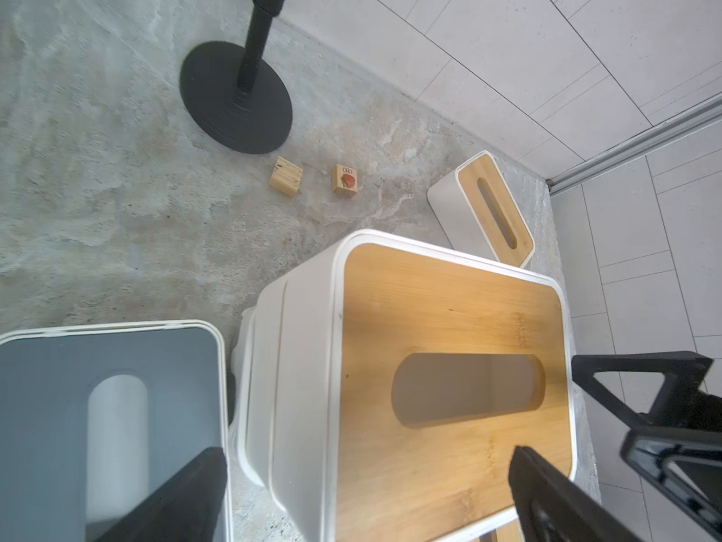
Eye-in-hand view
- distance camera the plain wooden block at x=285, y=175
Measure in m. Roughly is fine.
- 0.33 m
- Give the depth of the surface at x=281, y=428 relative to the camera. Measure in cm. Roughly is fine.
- 14 cm
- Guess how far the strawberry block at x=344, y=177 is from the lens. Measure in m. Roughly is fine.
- 0.38 m
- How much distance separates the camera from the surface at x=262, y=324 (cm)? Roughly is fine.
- 19 cm
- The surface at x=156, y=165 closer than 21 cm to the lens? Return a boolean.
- false
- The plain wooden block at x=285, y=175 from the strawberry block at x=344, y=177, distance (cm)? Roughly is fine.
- 8 cm
